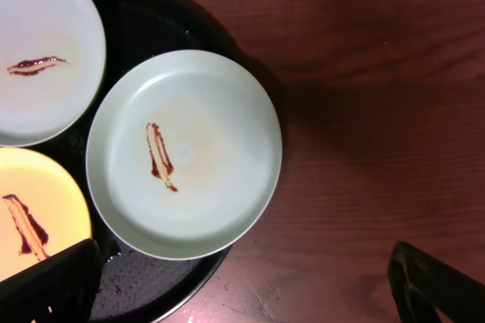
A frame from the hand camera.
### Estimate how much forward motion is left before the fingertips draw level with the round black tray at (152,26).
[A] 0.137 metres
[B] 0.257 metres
B

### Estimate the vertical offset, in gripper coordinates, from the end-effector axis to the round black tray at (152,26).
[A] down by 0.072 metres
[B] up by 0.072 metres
B

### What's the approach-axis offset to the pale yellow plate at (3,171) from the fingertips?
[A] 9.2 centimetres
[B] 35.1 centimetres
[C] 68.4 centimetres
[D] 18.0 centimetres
D

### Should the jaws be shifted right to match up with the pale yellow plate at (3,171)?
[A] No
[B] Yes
A

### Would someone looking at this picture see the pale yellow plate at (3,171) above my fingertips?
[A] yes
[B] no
A

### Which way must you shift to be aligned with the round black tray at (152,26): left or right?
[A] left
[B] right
A

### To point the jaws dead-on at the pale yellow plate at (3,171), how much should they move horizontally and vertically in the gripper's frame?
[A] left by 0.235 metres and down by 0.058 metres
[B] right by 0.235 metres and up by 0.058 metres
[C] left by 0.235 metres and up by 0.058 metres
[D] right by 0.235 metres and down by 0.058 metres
A

